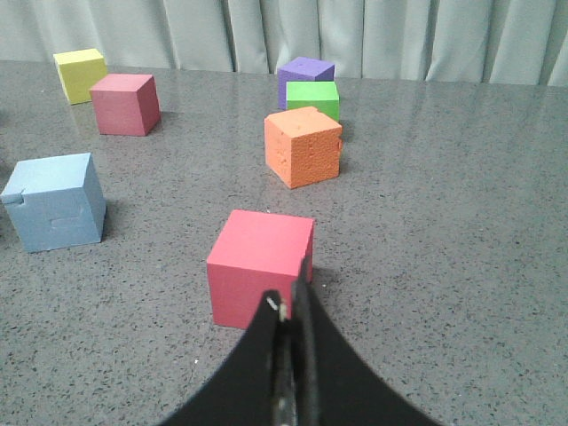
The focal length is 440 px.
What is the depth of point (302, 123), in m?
0.452
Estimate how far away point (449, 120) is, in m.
0.602
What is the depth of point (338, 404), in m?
0.066
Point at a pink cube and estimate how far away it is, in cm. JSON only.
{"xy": [125, 98], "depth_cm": 53.8}
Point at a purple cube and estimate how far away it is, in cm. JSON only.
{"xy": [303, 68], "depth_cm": 60.0}
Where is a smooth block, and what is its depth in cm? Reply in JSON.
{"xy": [51, 199], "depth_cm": 35.7}
